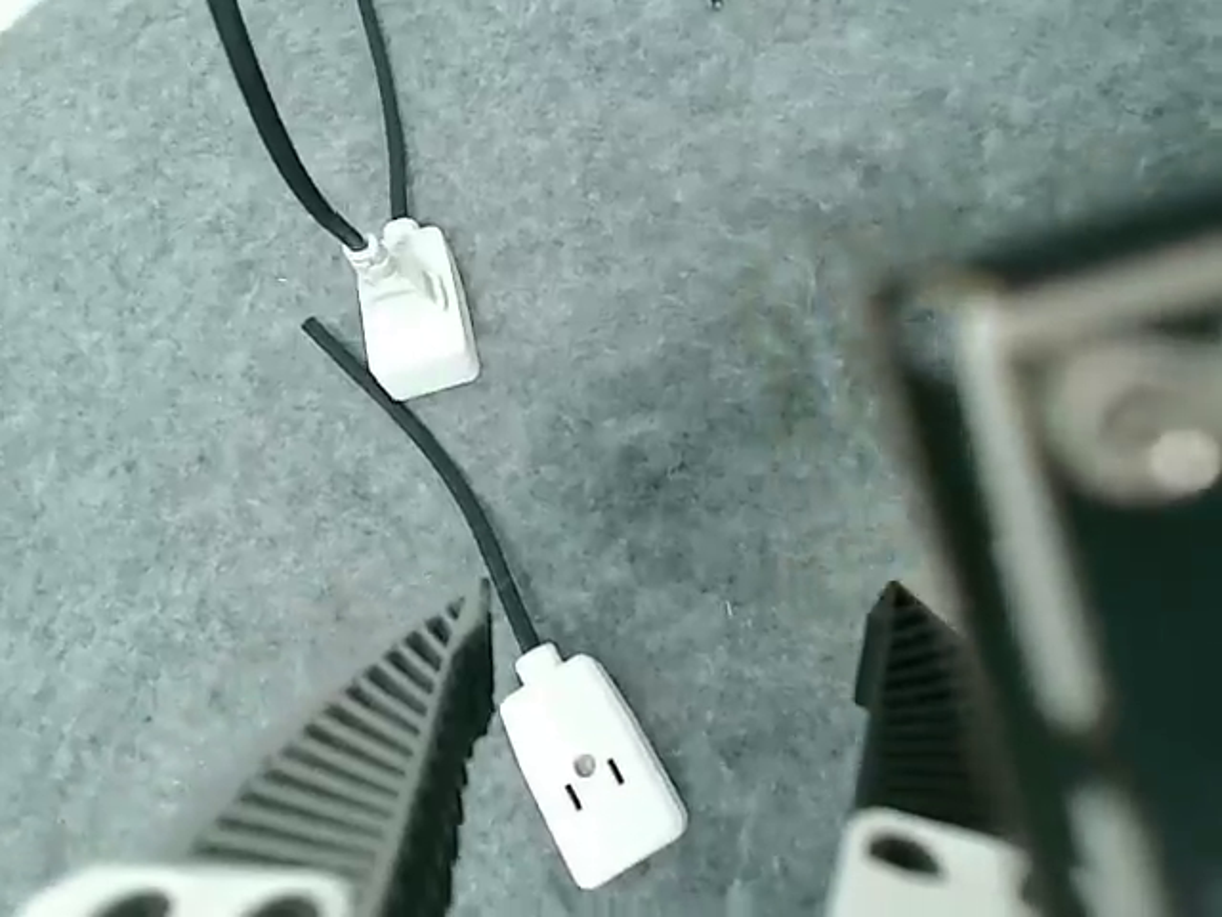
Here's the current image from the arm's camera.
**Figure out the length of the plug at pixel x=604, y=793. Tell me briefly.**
close to 0.05m

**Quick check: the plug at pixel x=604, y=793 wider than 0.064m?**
no

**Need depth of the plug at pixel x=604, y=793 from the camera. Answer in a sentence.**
Its depth is about 0.20m.

